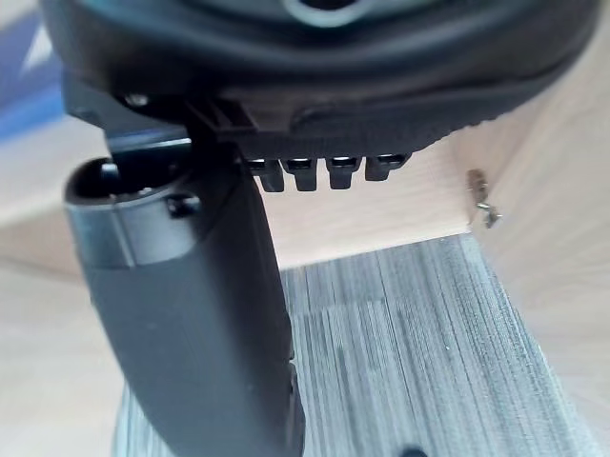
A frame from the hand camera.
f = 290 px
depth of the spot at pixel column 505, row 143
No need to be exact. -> 29 cm
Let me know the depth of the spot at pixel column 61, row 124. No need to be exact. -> 37 cm
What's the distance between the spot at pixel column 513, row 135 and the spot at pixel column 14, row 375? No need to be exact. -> 84 cm
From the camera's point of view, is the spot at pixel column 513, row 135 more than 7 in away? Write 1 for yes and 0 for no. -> 1
